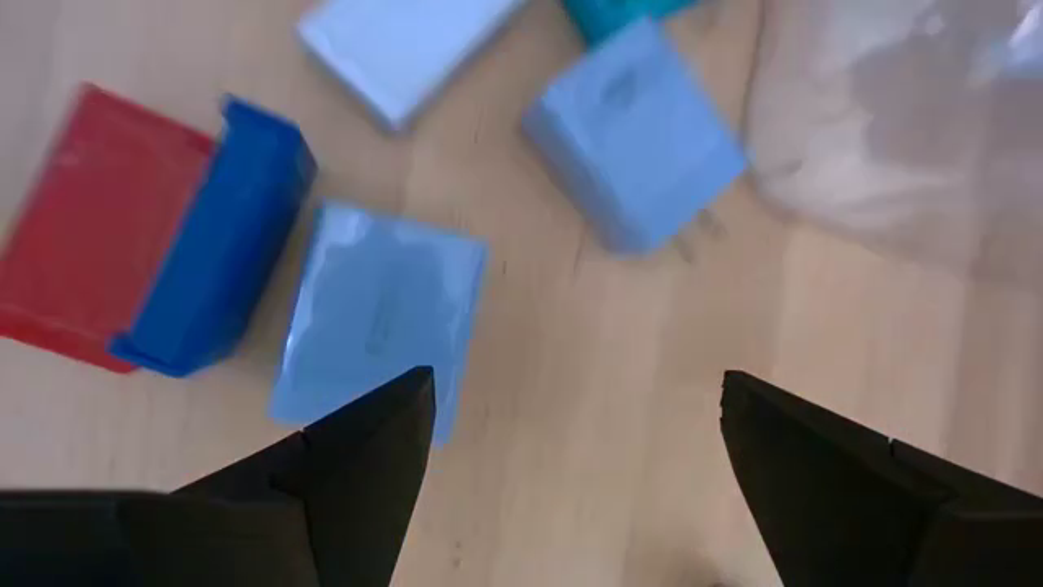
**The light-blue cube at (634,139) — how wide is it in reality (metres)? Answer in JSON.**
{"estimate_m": 0.049}

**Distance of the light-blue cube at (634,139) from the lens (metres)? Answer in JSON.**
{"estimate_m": 0.147}

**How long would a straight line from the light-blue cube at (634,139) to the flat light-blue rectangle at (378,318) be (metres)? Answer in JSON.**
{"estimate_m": 0.085}

